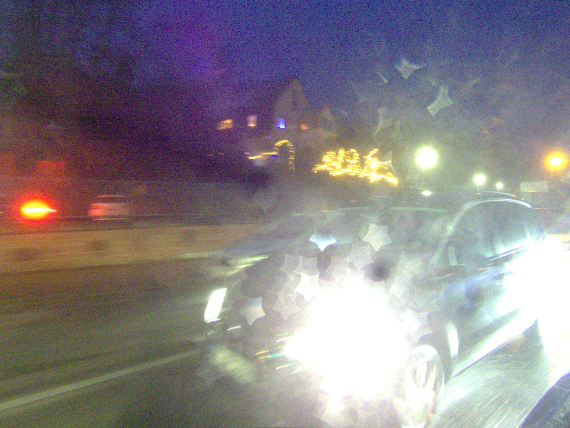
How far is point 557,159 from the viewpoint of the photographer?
81.1 ft

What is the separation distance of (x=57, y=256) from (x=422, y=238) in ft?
26.7

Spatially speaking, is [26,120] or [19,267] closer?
[19,267]

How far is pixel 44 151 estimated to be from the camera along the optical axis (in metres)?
21.4

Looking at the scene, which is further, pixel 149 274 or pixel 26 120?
pixel 26 120

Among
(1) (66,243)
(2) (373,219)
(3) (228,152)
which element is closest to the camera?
(2) (373,219)

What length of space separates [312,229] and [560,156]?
28090 mm

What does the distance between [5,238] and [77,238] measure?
1.36m

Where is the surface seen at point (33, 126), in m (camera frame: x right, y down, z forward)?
(-14.47, -4.86, 20.12)

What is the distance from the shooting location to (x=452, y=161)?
72.5 metres

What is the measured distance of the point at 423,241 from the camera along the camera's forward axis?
3.30 m

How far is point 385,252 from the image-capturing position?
4.40 metres

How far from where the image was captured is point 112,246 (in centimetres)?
883

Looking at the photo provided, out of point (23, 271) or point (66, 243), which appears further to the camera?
point (66, 243)

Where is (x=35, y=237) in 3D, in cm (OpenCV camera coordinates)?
(-556, 49, 784)

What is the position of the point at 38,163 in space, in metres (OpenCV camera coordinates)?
(-14.94, -2.92, 21.22)

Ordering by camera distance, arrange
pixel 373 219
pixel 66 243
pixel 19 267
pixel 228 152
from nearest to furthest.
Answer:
1. pixel 373 219
2. pixel 19 267
3. pixel 66 243
4. pixel 228 152

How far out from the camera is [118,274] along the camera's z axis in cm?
752

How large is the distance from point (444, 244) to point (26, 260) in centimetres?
839

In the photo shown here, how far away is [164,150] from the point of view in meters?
27.1

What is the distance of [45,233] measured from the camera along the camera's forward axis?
26.2ft

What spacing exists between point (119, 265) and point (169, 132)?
1671 cm

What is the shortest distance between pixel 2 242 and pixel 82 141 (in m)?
24.1
